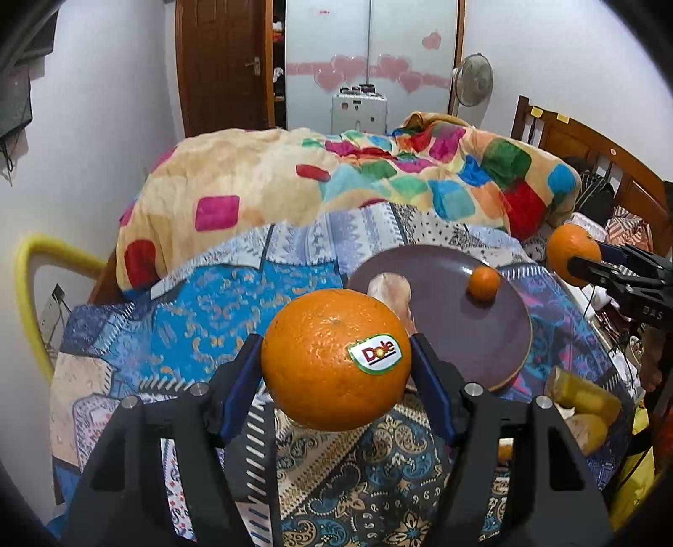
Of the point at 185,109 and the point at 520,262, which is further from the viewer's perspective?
the point at 185,109

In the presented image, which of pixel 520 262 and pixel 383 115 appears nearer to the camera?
pixel 520 262

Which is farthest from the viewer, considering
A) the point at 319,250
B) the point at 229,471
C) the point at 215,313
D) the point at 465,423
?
the point at 319,250

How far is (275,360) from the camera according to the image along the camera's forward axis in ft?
0.298

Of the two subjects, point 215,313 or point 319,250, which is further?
point 319,250

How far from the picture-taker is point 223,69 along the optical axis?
163.2 centimetres

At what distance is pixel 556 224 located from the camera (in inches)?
23.00

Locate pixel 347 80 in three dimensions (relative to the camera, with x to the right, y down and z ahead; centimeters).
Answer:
(7.2, -140.0, 152.0)

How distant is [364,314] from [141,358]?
0.410 m

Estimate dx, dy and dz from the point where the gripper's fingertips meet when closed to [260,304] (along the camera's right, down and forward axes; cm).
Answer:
(-7.6, -0.2, 11.8)

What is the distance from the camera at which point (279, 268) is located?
38.6 cm

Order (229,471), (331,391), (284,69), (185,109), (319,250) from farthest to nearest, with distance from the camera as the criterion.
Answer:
(185,109) > (284,69) > (319,250) > (229,471) > (331,391)

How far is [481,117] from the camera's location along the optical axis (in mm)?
1479

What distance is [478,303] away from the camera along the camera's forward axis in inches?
9.74

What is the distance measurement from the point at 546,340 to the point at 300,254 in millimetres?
372

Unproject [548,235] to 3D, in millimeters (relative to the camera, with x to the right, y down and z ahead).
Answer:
(627, -106, 572)

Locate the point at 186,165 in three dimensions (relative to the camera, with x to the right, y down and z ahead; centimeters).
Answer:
(-35.8, -25.2, 50.3)

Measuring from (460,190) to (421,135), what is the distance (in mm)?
507

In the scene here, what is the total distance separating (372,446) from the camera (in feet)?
0.505

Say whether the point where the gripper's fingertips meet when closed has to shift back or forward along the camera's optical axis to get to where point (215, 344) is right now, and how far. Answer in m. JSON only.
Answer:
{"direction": "forward", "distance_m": 0.085}

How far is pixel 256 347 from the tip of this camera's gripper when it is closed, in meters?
0.045

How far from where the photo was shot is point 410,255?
29.5cm

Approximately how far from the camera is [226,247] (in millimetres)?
393

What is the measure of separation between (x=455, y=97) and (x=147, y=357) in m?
2.156

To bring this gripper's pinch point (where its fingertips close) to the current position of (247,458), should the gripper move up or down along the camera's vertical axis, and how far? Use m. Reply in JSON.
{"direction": "down", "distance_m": 0.100}

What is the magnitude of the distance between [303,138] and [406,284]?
0.705m

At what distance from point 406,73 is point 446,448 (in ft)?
7.199
